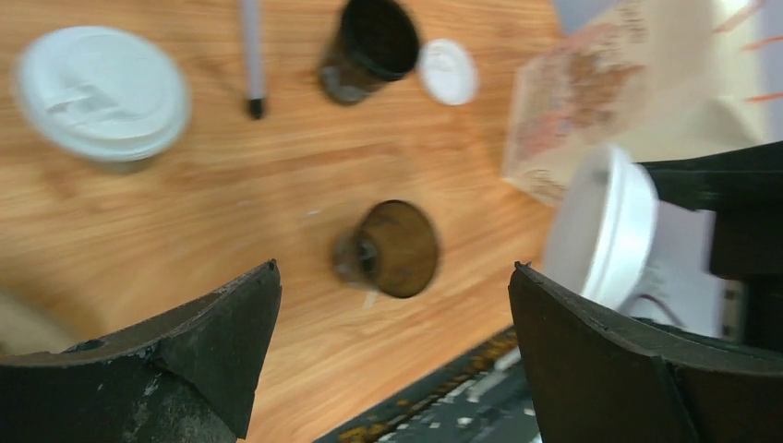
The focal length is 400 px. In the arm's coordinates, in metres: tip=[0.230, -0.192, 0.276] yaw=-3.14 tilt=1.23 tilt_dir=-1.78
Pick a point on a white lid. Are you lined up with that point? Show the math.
White lid: at (104, 97)
Spot straight below the gripper: (246, 310)
Error right in the picture ≈ -0.122 m
Error up in the picture ≈ 0.120 m
Picture right, in the arm's axes = (cos(yaw), sin(yaw)) = (cos(-3.14), sin(-3.14)) = (-1.000, -0.002)
Picture up, in the arm's axes = (-sin(yaw), cos(yaw)) = (0.002, -1.000)
Move = error right · picture right + error up · picture up = -0.122 · (-1.000, -0.002) + 0.120 · (0.002, -1.000) = (0.122, -0.120) m
Target = tip + move = (0.230, -0.192) + (0.122, -0.120) = (0.352, -0.312) m
Distance to move = √(0.122² + (-0.120)²) = 0.171 m
Lined up (within 0.02 m)? 0.171 ≥ 0.02, so no
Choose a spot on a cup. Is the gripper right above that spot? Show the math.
Cup: at (360, 65)
Spot straight below the gripper: (246, 310)
Error right in the picture ≈ 0.053 m
Error up in the picture ≈ 0.216 m
Picture right, in the arm's axes = (cos(yaw), sin(yaw)) = (cos(-3.14), sin(-3.14)) = (-1.000, -0.002)
Picture up, in the arm's axes = (-sin(yaw), cos(yaw)) = (0.002, -1.000)
Move = error right · picture right + error up · picture up = 0.053 · (-1.000, -0.002) + 0.216 · (0.002, -1.000) = (-0.053, -0.216) m
Target = tip + move = (0.230, -0.192) + (-0.053, -0.216) = (0.177, -0.408) m
Distance to move = √((-0.053)² + (-0.216)²) = 0.222 m
Lined up (within 0.02 m)? 0.222 ≥ 0.02, so no
